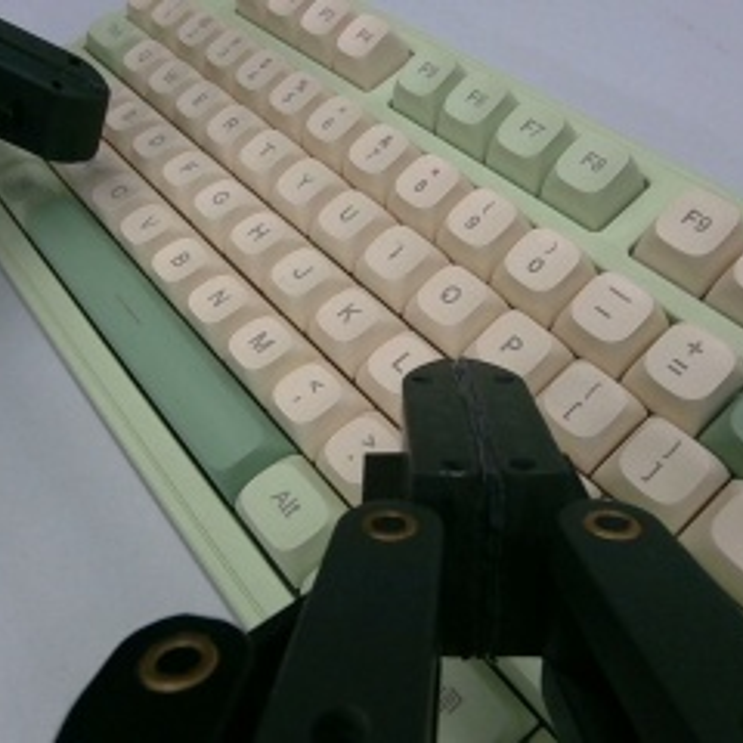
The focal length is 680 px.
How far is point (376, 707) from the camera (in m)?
0.05
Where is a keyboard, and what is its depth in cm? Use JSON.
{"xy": [342, 215], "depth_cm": 17.0}
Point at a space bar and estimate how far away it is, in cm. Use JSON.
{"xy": [233, 441], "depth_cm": 14.3}
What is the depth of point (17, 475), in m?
0.18
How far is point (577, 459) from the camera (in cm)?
12.8
